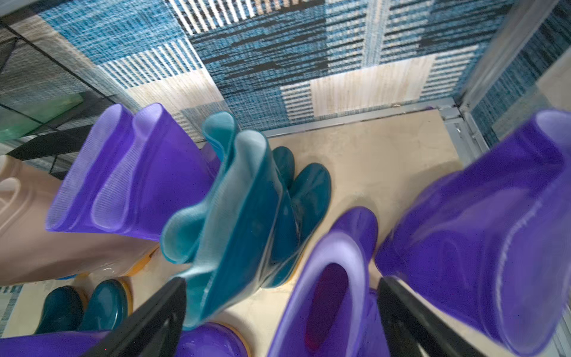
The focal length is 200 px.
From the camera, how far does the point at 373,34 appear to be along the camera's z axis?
1.223 ft

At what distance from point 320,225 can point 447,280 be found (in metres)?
0.256

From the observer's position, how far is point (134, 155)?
0.238m

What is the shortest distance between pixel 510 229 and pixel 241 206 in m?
0.191

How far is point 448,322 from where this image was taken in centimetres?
32.1

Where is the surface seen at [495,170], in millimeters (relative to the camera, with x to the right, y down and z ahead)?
(190, -5, 178)

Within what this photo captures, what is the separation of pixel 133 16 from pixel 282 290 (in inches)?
20.91

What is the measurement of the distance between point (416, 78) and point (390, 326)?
51.3cm

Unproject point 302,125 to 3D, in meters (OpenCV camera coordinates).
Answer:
(0.055, -0.132, 0.556)

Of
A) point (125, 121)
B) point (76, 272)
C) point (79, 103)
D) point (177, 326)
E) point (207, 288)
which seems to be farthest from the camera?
point (79, 103)

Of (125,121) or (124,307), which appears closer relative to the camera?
(125,121)

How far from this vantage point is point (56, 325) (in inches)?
16.41

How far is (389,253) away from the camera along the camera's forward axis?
30.5 cm

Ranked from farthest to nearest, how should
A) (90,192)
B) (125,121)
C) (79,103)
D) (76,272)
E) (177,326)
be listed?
(79,103) → (76,272) → (125,121) → (90,192) → (177,326)

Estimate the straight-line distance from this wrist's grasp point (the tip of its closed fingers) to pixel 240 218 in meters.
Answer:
0.095

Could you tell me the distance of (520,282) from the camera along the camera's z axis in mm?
121

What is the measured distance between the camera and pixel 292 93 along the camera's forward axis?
1.579 feet

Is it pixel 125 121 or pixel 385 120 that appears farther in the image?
pixel 385 120

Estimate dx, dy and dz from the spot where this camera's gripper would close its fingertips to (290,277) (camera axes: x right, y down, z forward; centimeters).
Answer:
(1.4, 12.7, 28.5)

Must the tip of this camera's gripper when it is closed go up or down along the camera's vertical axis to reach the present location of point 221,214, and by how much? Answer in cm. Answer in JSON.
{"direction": "up", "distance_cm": 1.9}

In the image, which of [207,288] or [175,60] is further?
[175,60]

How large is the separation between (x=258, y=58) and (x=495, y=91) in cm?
49.2

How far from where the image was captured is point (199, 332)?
1.144 ft

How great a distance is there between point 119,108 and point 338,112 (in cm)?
45.9

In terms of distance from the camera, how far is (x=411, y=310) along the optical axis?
0.072 meters

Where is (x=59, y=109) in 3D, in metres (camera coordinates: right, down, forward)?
(-0.441, -0.124, 0.396)

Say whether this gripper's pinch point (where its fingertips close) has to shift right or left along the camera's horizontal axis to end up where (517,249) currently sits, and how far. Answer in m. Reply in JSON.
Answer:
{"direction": "right", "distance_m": 0.146}
